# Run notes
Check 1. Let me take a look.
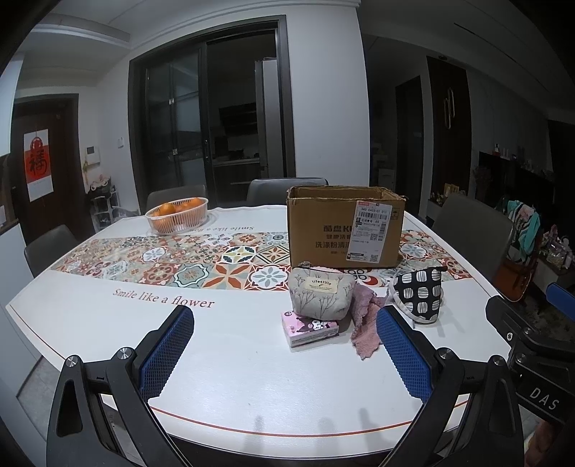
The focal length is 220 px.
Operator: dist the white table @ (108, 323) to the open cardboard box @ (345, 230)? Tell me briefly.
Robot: Looks like 499 mm.
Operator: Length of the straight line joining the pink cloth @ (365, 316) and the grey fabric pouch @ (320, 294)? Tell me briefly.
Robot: Roughly 87 mm.
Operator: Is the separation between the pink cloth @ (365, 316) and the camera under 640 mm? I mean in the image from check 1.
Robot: yes
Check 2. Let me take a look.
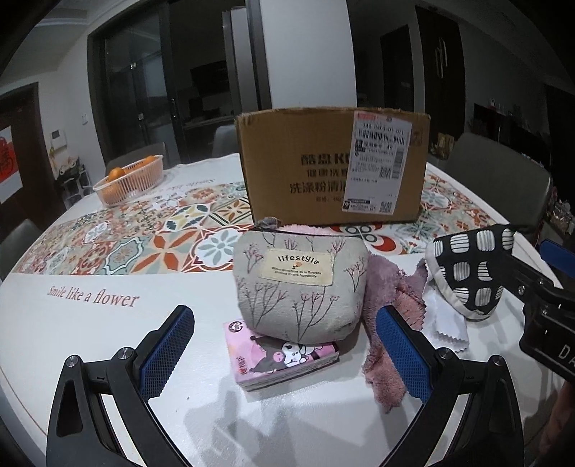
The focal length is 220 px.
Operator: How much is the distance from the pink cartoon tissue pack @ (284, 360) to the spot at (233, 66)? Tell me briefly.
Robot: ~1853 mm
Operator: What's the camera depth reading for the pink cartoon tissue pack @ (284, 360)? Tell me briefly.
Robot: Looks like 125 mm.
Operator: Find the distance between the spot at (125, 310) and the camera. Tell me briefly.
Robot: Close to 195 mm.
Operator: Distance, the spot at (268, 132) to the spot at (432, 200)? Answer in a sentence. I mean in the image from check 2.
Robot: It's about 311 mm.
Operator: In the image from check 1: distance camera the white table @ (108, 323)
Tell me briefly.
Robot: 303 mm from the camera.
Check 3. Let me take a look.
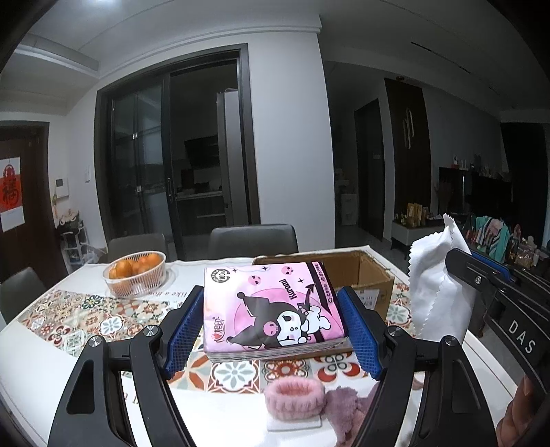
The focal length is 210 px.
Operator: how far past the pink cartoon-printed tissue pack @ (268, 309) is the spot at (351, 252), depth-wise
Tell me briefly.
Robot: Approximately 329 mm.
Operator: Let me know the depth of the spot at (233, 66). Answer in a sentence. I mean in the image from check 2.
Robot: The camera is 1245 mm from the spot at (233, 66).
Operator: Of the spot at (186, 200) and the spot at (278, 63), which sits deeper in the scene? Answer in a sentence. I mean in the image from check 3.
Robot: The spot at (186, 200) is the farther one.
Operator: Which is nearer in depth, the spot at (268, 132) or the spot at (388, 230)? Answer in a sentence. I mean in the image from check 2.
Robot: The spot at (268, 132) is the nearer one.
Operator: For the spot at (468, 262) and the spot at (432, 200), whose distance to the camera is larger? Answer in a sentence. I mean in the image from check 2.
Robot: My answer is the spot at (432, 200).
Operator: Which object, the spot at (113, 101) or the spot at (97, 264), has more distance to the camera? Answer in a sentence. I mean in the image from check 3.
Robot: That would be the spot at (113, 101).
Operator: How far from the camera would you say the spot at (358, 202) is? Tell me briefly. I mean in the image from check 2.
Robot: Roughly 260 mm.
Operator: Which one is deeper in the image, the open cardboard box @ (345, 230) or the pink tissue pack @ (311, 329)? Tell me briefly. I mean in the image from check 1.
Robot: Farther: the open cardboard box
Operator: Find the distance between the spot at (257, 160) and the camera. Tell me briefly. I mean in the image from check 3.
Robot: Around 1478 mm.
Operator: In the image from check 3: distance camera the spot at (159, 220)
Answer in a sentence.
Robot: Its depth is about 1700 mm.
